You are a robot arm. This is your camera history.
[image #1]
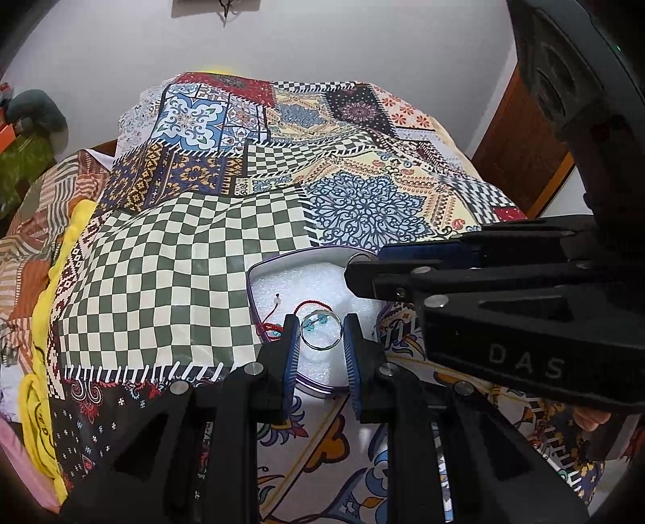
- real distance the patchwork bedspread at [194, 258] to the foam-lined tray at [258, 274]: 66 millimetres.
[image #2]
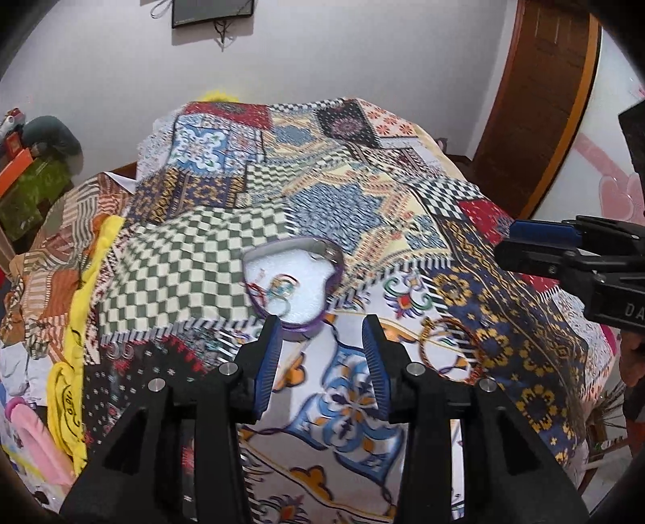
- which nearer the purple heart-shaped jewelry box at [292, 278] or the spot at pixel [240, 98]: The purple heart-shaped jewelry box at [292, 278].
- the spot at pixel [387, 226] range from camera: 285 millimetres.
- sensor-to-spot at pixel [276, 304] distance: 212 millimetres.
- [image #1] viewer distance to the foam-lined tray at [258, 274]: 161 millimetres.
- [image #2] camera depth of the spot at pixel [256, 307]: 203 millimetres.
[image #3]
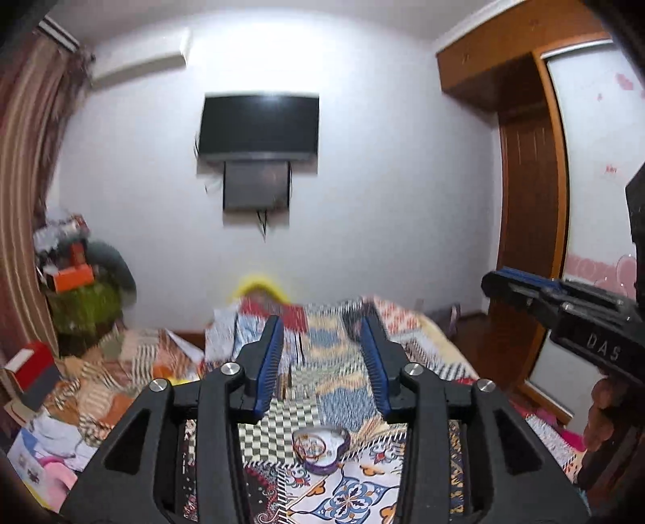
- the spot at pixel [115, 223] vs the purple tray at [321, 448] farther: The spot at pixel [115, 223].
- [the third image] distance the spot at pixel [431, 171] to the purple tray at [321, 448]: 1849 millimetres.
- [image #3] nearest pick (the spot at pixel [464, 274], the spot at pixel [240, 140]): The spot at pixel [240, 140].
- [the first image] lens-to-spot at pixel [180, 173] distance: 287 millimetres.
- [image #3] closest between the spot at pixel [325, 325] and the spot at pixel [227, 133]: The spot at pixel [325, 325].
